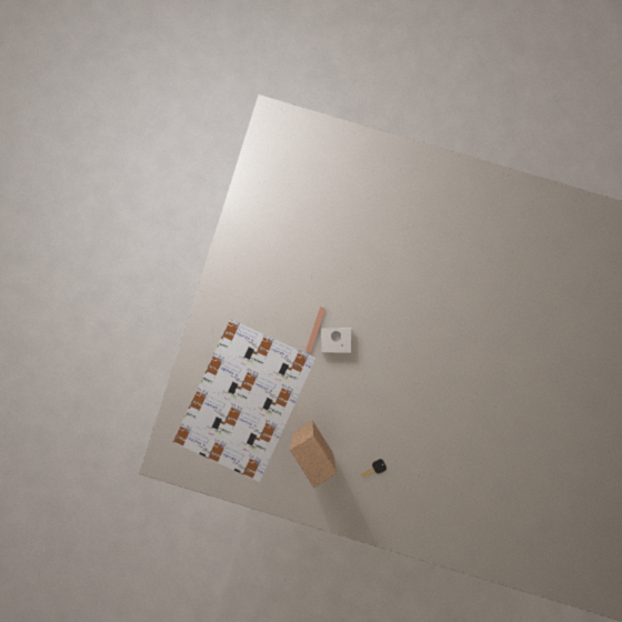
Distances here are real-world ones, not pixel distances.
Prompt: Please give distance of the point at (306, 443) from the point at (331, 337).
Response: roughly 0.244 m

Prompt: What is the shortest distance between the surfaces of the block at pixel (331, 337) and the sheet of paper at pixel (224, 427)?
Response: roughly 0.018 m

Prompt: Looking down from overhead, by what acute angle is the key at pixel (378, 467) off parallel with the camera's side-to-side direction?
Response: roughly 26°

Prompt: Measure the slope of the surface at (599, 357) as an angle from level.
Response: roughly 0°

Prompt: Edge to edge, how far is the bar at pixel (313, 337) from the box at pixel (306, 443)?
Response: roughly 0.149 m

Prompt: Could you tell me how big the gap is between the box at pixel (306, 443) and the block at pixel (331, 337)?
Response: roughly 0.151 m

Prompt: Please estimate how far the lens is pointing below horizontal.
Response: roughly 87°

